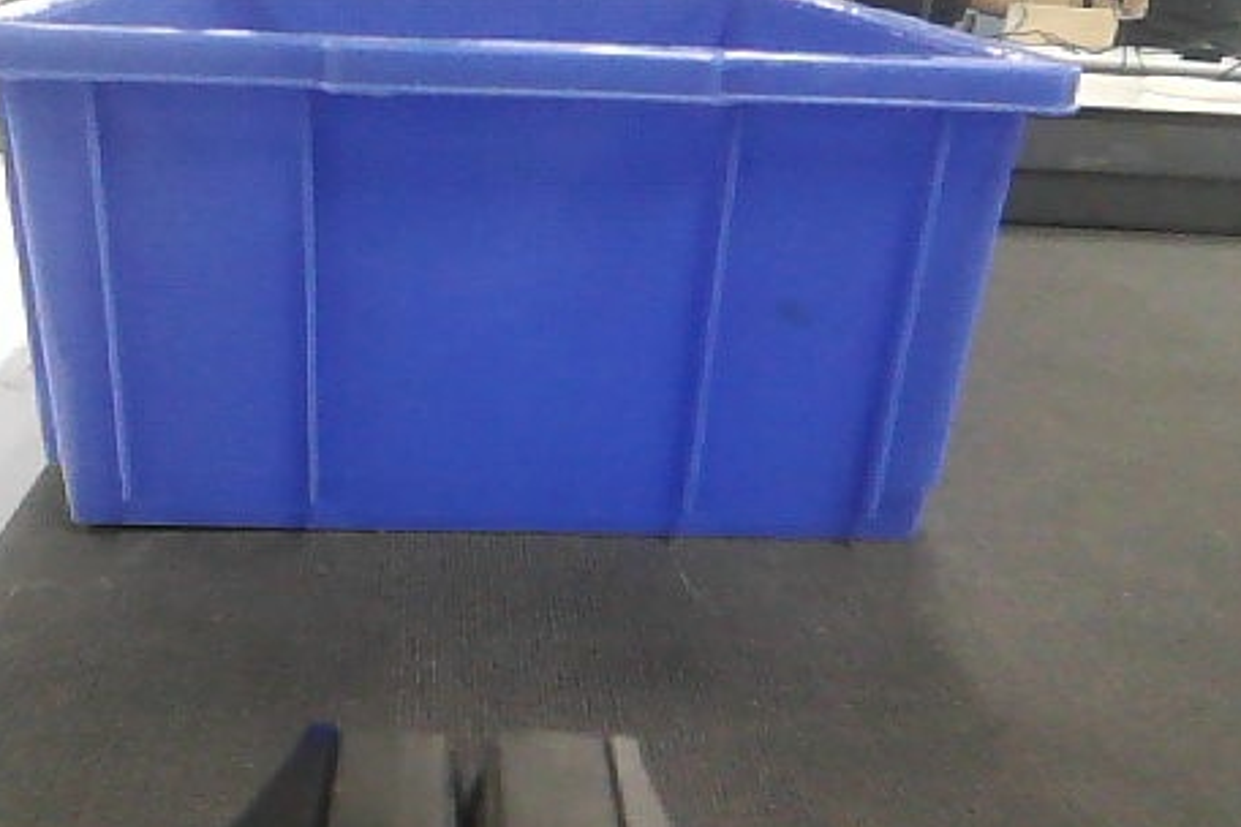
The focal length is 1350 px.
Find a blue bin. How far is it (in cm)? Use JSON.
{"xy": [499, 270], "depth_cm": 44.5}
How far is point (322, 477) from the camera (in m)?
0.478
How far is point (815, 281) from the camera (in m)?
0.451
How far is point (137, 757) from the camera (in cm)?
36.1
